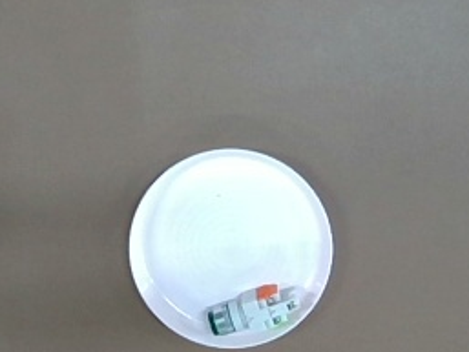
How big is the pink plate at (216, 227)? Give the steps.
True size ~ 18.6 cm
Edge pixels: (128, 249), (333, 249)
Size in pixels = 333 - 128 = 205 px
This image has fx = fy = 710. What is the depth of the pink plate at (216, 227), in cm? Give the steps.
Distance = focal length * true size / size in pixels = 710 * 18.6 / 205 = 64.4 cm
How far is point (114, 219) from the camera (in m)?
0.659
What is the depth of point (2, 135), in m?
0.651
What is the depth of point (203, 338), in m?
0.652
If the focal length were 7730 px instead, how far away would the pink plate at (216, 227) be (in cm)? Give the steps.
Distance = focal length * true size / size in pixels = 7730 * 18.6 / 205 = 701.4 cm
